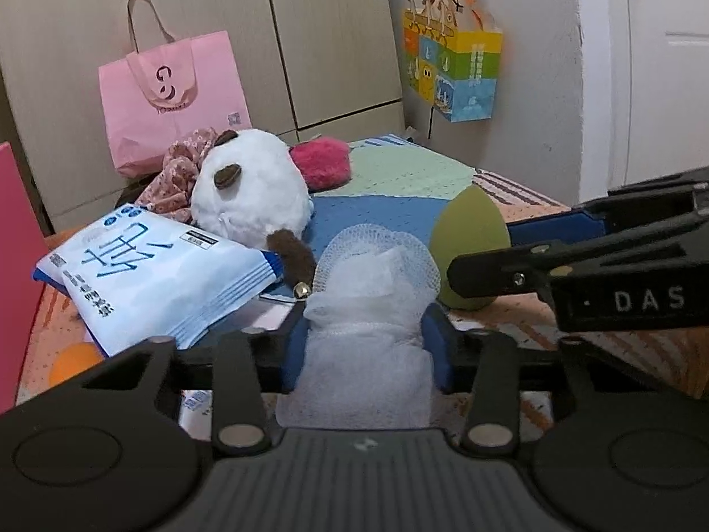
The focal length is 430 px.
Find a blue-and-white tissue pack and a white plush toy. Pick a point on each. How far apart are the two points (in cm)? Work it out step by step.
Blue-and-white tissue pack: pixel (141, 274), depth ≈ 15.9 cm
White plush toy: pixel (248, 194), depth ≈ 22.6 cm
Difference in the image plane ≈ 4.7 cm
Depth difference = 22.6 - 15.9 = 6.7 cm
Straight-line distance = √(difference in the image plane² + depth difference²) = √(4.7² + 6.7²) = 8.2 cm
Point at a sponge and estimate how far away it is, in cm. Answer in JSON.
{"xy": [470, 223], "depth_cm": 18.6}
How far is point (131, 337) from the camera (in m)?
0.13
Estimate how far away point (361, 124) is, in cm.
120.6
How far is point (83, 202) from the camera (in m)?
0.89
